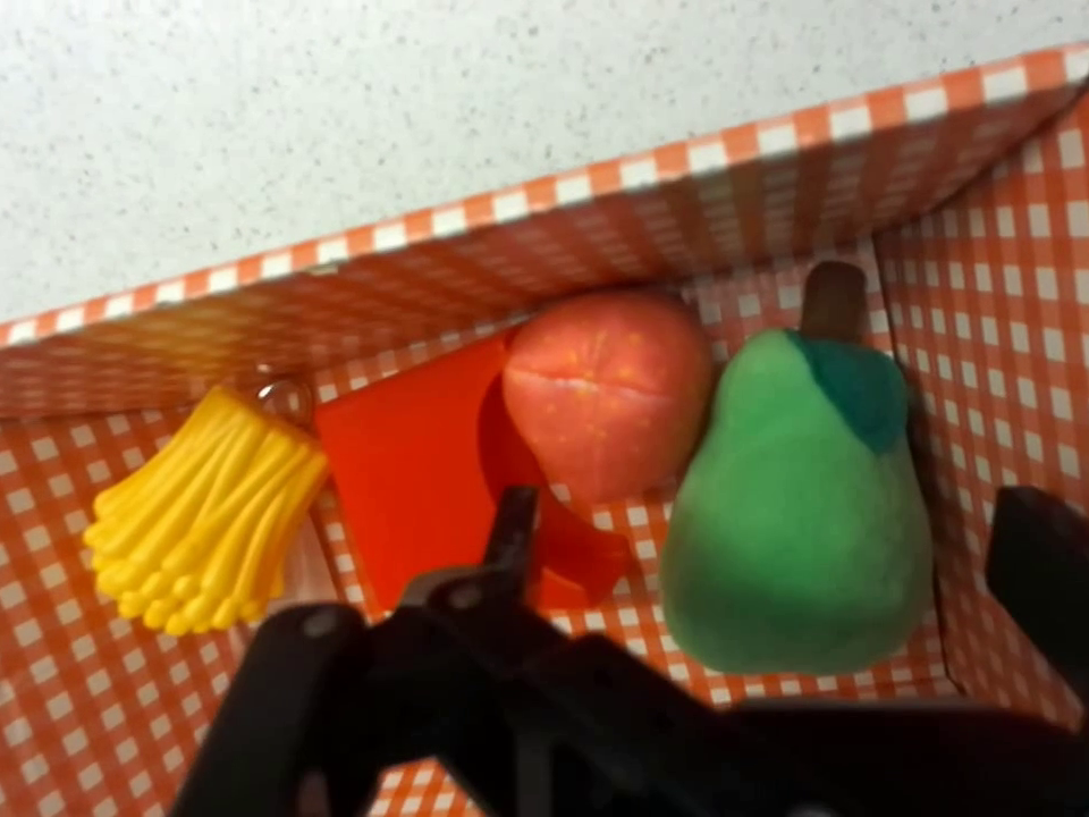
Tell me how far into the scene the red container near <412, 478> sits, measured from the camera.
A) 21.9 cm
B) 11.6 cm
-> A
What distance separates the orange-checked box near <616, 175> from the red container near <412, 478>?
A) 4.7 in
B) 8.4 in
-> A
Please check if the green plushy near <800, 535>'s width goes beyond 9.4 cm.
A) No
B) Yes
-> A
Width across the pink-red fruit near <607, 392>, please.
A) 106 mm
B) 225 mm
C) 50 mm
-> C
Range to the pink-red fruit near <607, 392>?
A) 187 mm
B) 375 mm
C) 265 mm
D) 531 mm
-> A
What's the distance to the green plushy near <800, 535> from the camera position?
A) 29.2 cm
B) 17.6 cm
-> B
